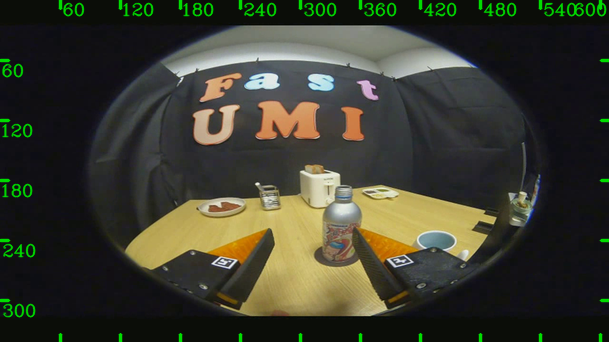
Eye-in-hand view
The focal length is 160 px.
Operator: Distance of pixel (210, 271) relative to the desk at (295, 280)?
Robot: 20.0cm.
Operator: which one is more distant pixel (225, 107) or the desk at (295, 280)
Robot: Pixel (225, 107).
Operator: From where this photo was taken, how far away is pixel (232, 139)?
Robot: 69.1cm.
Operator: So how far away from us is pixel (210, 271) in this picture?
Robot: 6.2cm.
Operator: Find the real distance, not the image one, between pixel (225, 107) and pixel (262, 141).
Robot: 30.6cm.
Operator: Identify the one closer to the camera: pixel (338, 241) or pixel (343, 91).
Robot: Pixel (338, 241).
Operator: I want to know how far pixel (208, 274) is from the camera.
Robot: 5.9cm.
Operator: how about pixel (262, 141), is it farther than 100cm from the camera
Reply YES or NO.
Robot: NO.
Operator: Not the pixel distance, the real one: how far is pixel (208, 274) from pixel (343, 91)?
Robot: 97.4cm.
